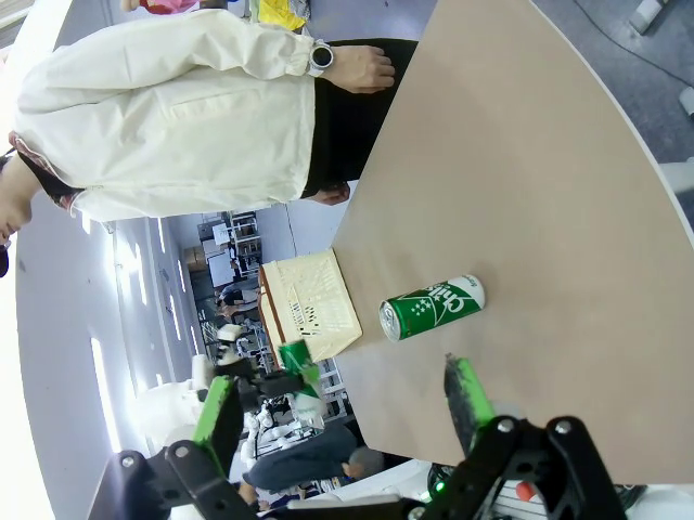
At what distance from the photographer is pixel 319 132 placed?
733 millimetres

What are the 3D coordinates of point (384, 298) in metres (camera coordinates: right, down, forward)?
(0.077, 0.065, 0.817)

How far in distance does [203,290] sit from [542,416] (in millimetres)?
5505

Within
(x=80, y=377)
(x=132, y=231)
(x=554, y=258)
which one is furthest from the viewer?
(x=132, y=231)

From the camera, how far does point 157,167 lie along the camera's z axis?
0.672 meters

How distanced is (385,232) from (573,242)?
423 mm

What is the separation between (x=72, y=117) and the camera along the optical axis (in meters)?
0.553

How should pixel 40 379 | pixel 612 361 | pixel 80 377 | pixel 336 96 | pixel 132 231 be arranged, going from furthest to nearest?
pixel 132 231
pixel 80 377
pixel 40 379
pixel 336 96
pixel 612 361

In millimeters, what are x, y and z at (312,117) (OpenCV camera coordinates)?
(-65, -281, 700)

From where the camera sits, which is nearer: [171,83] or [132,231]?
[171,83]

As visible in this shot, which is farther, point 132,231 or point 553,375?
point 132,231

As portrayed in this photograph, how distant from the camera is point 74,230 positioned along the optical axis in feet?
10.246

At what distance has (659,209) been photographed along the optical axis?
24.2cm

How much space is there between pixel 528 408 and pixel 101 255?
4.420 meters

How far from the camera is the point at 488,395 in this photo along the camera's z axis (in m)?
0.532

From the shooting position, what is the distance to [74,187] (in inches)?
26.58

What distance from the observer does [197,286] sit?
5.387 m

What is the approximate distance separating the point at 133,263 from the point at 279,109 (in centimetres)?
509.8

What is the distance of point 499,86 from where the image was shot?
1.232 ft

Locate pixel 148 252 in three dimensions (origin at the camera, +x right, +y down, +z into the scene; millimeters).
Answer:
(-2881, -210, 5177)

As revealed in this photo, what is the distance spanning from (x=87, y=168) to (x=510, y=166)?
72.1 cm

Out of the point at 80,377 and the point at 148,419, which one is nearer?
the point at 148,419

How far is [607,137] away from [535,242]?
0.483ft
